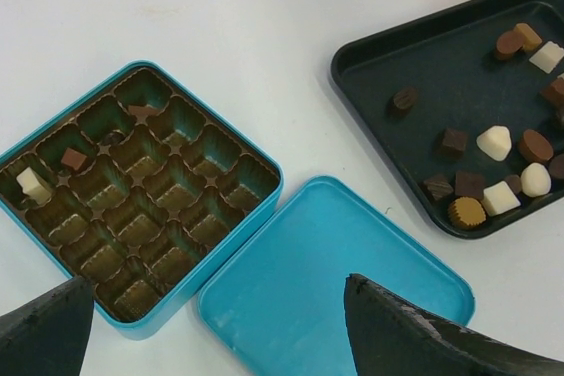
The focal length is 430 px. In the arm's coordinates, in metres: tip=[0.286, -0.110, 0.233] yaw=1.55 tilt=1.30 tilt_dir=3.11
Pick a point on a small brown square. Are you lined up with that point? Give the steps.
Small brown square: at (73, 158)
Spot straight below the gripper: (211, 362)
Gap right in the image: about -0.119 m
Gap up in the image: about 0.164 m
Image right, in the arm's axes = (cos(yaw), sin(yaw)) = (cos(1.55), sin(1.55)) = (0.021, 1.000)
Image up, in the arm's axes = (-sin(yaw), cos(yaw)) = (-1.000, 0.021)
Move = gap right * image right + gap up * image up = -0.119 * (0.021, 1.000) + 0.164 * (-1.000, 0.021) = (-0.166, -0.116) m
New position = tip + move = (0.286, -0.110) + (-0.166, -0.116) = (0.120, -0.226) m
Distance to move = sqrt((-0.166)^2 + (-0.116)^2) = 0.203 m
Lined up (within 0.02 m)? 0.203 >= 0.02, so no
